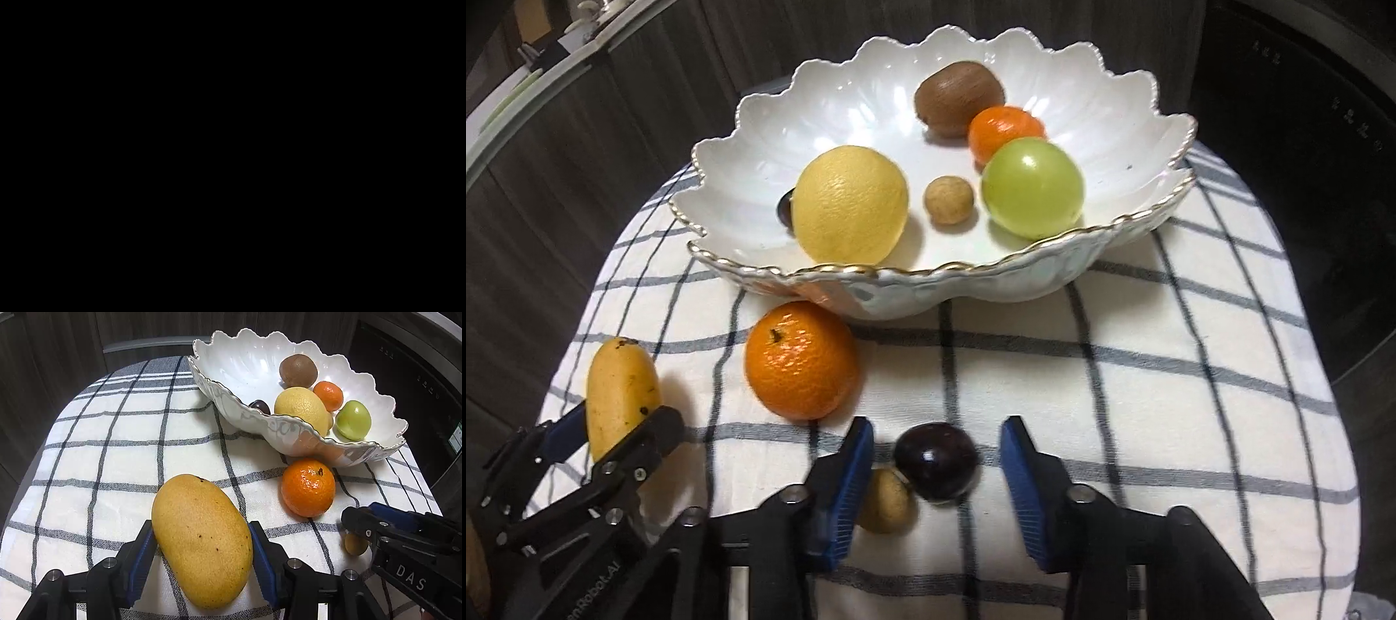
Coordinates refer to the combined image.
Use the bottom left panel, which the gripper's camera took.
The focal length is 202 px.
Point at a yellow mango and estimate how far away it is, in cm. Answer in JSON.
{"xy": [203, 541], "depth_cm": 8.9}
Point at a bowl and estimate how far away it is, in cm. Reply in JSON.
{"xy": [231, 349], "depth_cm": 26.3}
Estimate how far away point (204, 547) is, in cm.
8.7
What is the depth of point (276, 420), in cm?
12.7
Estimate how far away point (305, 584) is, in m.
0.061
